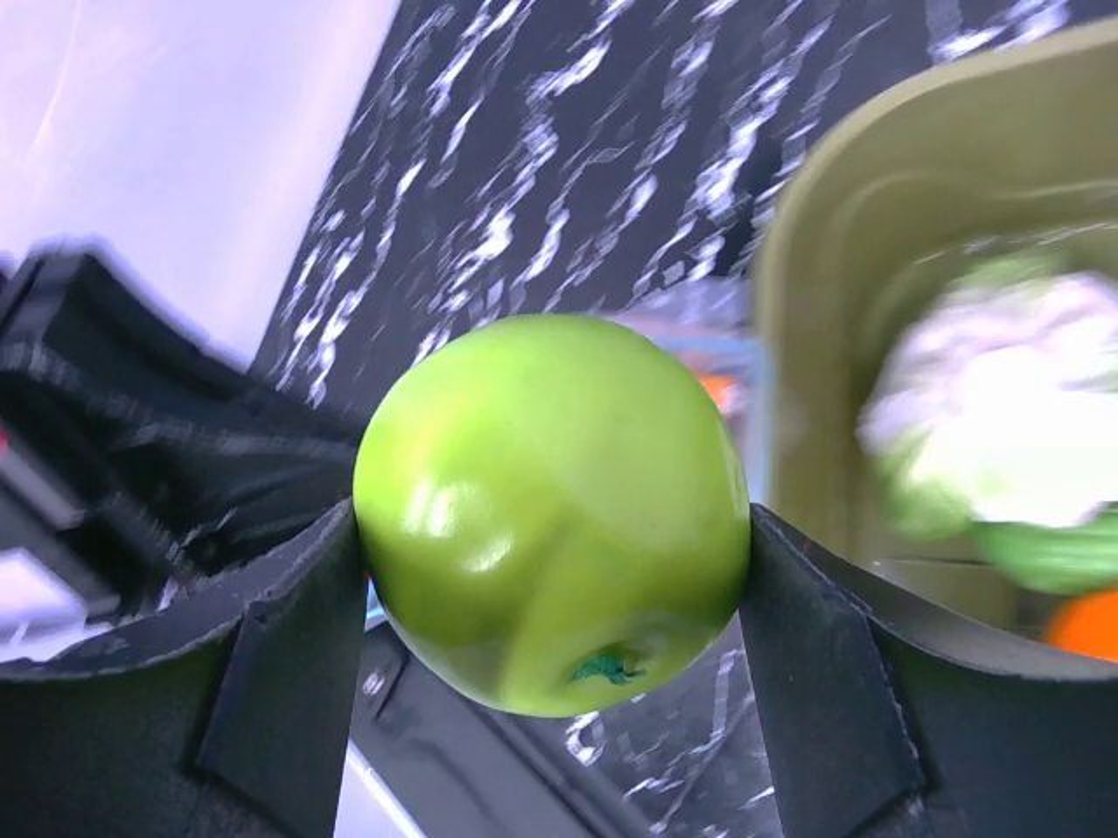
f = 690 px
What's the grasp width for the apple?

About 70 mm.

what depth is the apple at

That's 109 mm.

